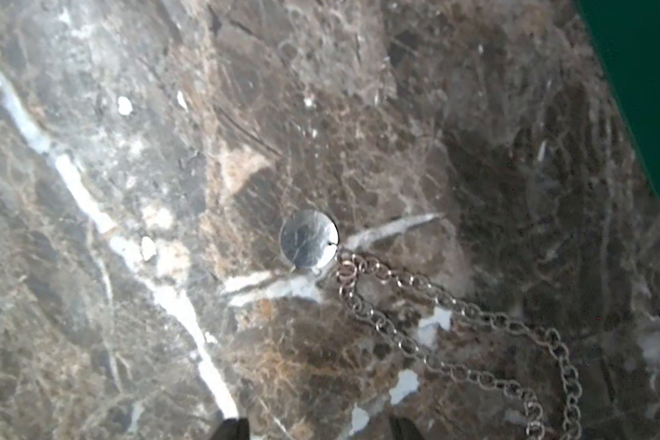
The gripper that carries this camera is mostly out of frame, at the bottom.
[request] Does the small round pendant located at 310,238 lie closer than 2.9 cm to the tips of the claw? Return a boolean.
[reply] False
